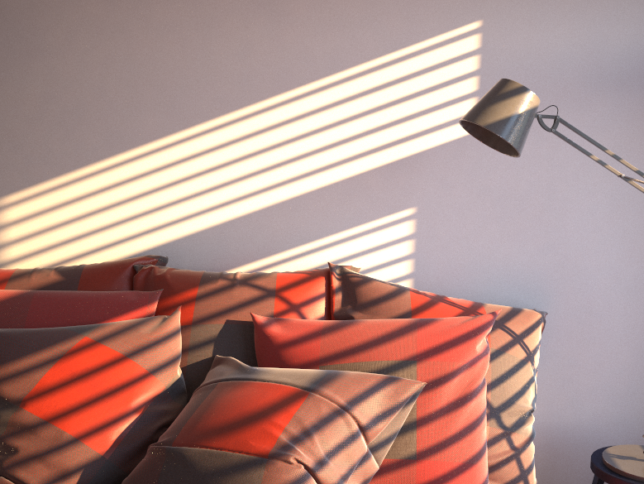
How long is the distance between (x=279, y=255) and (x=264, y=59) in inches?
27.3

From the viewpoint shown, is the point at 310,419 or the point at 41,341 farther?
the point at 41,341

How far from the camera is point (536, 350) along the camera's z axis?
2.37 metres

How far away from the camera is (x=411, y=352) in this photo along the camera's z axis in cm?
202

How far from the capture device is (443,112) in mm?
2547

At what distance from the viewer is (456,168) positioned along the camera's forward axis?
8.40 ft

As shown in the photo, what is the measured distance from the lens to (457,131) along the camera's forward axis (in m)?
2.55

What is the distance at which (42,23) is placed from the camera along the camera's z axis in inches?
105

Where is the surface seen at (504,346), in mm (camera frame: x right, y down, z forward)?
(575, 328, 2285)

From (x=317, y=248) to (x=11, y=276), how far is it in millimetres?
1054

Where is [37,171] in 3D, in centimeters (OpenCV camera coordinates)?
(-105, -26, 272)

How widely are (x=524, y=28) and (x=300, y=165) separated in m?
0.90

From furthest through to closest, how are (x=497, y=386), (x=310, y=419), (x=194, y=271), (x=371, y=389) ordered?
(x=194, y=271)
(x=497, y=386)
(x=371, y=389)
(x=310, y=419)

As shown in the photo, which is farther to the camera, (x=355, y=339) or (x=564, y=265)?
(x=564, y=265)

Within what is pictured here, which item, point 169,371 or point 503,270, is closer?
point 169,371

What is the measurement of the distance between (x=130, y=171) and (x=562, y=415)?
1.80 metres

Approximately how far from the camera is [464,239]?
8.47ft

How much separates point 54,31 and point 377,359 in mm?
1677

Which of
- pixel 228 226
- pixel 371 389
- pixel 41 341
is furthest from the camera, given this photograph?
pixel 228 226

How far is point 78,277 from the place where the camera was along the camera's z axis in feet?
8.12

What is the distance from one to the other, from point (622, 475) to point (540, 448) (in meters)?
0.53

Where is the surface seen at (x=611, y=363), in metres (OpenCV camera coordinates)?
(1.03, 0.43, 2.57)

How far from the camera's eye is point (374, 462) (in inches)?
71.4
